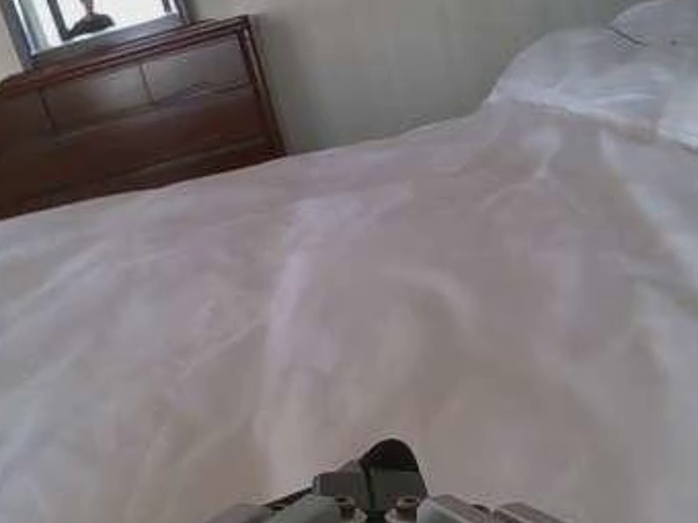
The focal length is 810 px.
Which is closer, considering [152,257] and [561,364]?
[561,364]

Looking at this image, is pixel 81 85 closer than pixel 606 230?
No

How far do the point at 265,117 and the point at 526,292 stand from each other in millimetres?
2365

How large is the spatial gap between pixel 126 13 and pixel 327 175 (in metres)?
2.31

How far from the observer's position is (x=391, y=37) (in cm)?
323.1

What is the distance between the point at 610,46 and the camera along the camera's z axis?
1.19 metres

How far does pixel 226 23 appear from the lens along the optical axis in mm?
2720

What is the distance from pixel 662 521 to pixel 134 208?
3.084 feet

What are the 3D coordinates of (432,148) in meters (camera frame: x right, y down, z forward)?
(0.113, -0.154, 1.116)

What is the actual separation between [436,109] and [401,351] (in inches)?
114.26

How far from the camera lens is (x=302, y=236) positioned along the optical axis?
2.653ft

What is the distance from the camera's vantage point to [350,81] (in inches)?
128.70

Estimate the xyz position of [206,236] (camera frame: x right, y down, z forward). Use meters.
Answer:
(-0.159, -0.027, 0.893)

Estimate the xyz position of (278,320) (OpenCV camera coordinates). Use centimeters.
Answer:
(-5.3, 4.5, 60.2)

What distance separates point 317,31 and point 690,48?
234.8cm

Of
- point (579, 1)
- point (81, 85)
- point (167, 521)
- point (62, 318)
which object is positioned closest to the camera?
point (167, 521)

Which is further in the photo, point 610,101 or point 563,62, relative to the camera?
point 563,62

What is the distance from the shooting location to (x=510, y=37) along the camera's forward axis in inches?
127.96

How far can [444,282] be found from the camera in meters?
0.58

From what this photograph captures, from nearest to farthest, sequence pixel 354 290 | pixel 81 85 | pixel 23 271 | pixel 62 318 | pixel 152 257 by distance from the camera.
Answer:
1. pixel 354 290
2. pixel 62 318
3. pixel 152 257
4. pixel 23 271
5. pixel 81 85

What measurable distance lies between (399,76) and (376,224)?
262.9 centimetres

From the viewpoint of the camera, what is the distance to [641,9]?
1.40 meters

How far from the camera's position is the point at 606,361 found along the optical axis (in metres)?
0.44
